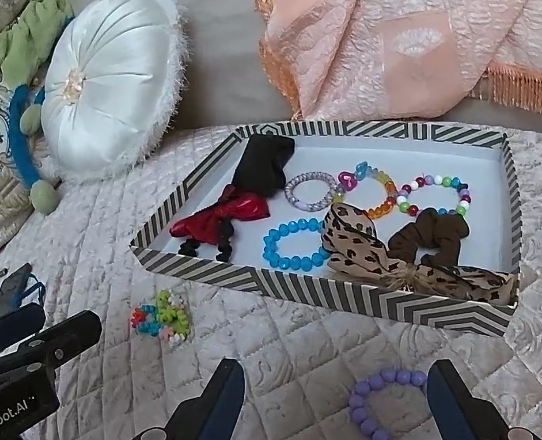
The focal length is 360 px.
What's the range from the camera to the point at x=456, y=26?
32.9 centimetres

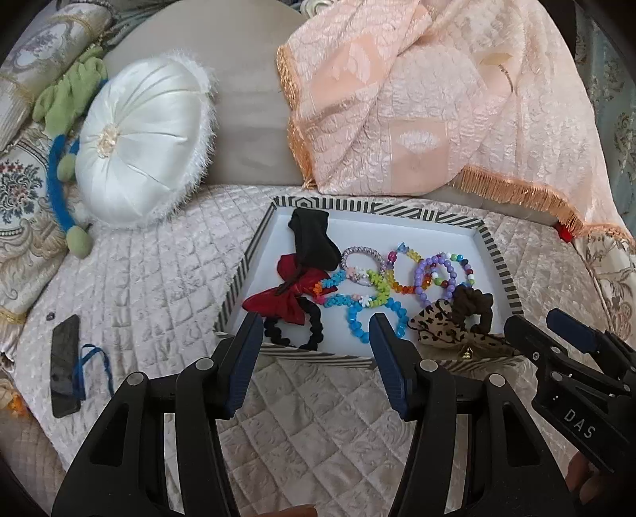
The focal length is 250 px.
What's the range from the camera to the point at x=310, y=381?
20.7 centimetres

